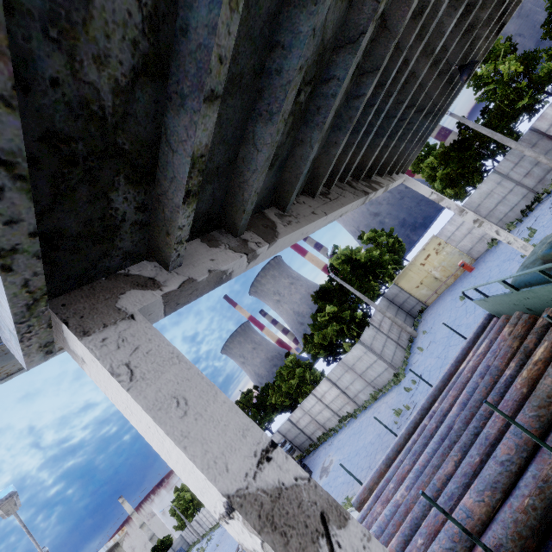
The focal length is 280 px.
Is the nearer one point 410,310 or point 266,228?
point 266,228

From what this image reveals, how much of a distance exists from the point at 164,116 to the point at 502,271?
21402 millimetres

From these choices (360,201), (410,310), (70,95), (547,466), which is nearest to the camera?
(70,95)

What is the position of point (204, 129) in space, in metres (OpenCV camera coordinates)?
(-0.44, -0.91, 1.72)

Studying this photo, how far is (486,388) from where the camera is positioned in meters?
4.94

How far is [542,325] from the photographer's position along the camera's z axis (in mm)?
4715

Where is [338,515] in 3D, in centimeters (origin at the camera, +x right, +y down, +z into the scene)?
(34, 129, 149)

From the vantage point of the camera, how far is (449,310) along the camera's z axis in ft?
67.9

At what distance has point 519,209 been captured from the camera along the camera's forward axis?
20391 mm

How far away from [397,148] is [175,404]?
32.2ft

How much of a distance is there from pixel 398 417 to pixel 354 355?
6.58m

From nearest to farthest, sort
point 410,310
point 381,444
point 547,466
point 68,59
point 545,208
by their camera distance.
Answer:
1. point 68,59
2. point 547,466
3. point 381,444
4. point 545,208
5. point 410,310

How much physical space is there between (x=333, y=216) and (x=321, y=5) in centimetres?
339

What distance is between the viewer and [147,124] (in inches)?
66.6

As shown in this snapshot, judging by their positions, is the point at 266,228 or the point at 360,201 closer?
the point at 266,228

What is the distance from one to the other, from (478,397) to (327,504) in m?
4.90

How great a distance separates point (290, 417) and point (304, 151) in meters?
30.8

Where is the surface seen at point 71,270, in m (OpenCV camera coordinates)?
(-1.37, -0.04, 1.85)

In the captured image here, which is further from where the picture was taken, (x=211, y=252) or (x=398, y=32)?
(x=398, y=32)

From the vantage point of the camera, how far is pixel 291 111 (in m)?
3.10

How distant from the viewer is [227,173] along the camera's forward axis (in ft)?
9.02

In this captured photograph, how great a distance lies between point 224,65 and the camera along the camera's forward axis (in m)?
1.55

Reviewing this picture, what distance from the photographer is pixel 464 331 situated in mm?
16219
